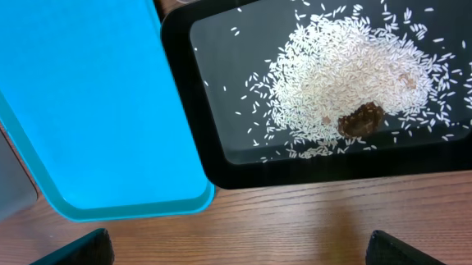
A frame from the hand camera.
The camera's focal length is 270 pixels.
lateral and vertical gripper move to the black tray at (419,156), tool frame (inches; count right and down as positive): (6.9, 1.7)
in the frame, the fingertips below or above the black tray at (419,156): below
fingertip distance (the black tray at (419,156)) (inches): 9.4
